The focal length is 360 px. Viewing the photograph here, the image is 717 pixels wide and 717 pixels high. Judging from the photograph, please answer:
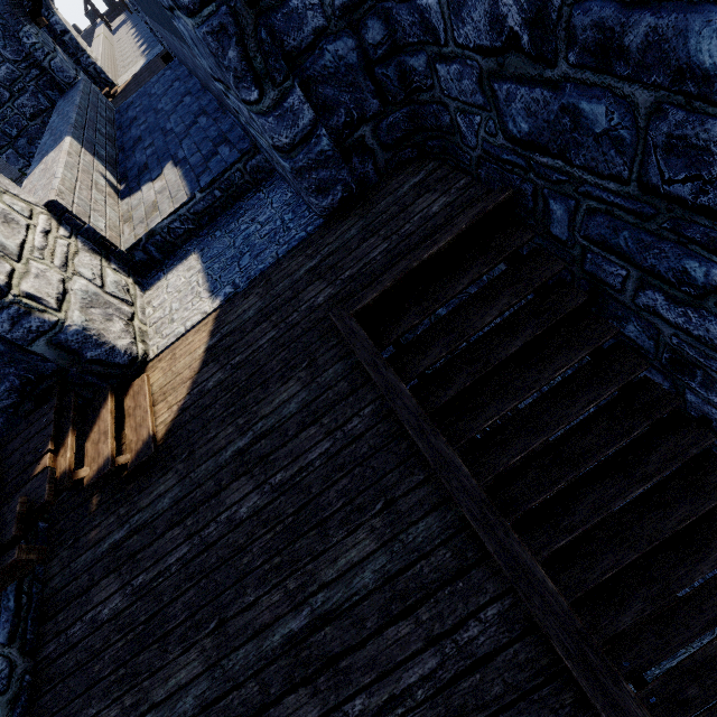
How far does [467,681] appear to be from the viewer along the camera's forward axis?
1876 millimetres

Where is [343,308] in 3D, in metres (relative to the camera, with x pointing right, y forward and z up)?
(-0.15, 3.48, 0.48)

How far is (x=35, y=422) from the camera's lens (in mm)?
3834

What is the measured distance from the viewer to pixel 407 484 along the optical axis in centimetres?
249

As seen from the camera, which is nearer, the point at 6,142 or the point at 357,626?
the point at 357,626

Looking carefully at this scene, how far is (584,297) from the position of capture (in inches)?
127

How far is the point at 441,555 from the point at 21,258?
487 centimetres

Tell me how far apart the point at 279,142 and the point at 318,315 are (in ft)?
5.58

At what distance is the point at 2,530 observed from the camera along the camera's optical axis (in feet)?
9.03

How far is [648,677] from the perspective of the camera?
20.8 feet

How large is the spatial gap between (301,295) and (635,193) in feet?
9.68

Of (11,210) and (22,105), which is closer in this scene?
(11,210)

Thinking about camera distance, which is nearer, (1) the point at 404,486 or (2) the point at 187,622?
(1) the point at 404,486

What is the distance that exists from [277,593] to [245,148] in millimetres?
5815

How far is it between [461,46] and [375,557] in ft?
12.9

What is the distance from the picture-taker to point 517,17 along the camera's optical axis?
7.57 ft

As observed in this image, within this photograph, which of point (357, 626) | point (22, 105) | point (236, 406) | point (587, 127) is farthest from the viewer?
point (22, 105)

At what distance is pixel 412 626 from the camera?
6.85ft

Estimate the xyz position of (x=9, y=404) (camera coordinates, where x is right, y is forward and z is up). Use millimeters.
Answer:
(-4031, 4141, -537)

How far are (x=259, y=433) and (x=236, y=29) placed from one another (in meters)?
3.28

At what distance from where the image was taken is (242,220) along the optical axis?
5.38 m

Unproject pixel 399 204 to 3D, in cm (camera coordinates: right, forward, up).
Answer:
(45, 395, 170)

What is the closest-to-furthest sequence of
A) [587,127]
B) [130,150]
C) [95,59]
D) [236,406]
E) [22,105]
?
[587,127] → [236,406] → [130,150] → [22,105] → [95,59]
